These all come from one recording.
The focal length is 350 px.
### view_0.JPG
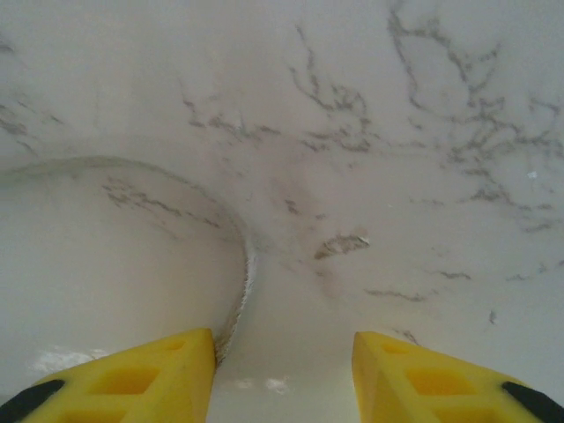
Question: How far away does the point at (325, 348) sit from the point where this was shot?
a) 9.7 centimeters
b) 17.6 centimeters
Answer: a

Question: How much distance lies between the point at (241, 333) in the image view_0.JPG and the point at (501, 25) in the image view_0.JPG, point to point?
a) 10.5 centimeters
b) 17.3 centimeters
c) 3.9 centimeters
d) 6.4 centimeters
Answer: a

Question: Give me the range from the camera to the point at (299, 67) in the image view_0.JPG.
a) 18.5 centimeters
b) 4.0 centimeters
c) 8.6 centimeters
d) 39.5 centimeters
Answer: c

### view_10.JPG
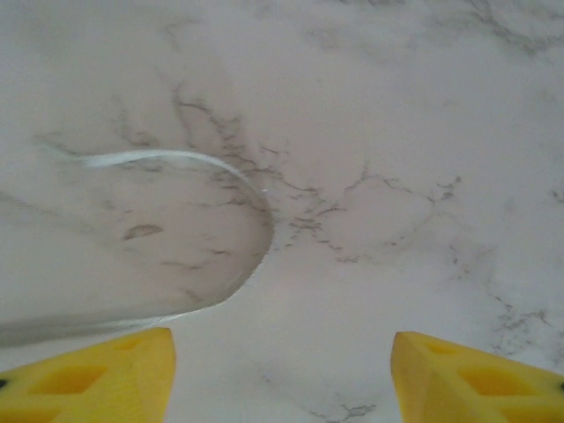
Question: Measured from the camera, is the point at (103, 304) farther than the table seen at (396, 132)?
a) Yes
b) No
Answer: b

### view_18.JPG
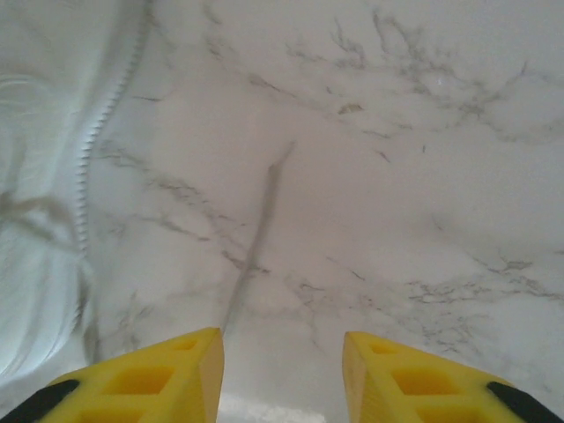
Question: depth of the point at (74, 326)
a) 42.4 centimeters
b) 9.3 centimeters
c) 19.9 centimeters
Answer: c

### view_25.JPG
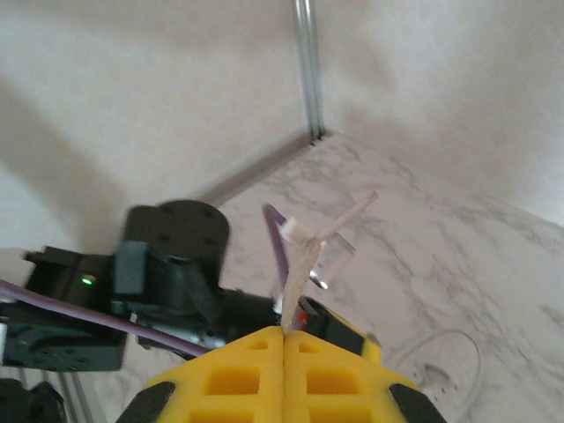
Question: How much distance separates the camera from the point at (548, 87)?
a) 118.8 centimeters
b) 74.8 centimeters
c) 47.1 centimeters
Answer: c

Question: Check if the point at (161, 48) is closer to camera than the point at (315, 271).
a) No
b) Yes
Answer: a

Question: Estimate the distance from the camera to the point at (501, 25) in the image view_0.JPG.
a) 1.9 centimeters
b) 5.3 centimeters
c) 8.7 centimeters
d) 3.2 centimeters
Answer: c

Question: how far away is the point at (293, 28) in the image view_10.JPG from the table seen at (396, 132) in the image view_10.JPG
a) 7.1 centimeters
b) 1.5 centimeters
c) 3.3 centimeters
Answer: a

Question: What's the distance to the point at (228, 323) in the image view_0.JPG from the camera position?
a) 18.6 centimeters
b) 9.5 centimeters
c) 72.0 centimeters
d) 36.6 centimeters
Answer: b

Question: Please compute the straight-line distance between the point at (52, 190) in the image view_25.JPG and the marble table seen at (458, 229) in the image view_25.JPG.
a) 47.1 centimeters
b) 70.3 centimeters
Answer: b

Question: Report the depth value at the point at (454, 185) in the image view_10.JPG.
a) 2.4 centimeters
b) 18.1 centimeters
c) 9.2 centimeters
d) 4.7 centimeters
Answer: b

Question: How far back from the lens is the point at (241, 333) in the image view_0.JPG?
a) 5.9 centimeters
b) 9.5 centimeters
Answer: b

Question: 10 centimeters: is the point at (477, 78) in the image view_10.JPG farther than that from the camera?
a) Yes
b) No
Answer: a

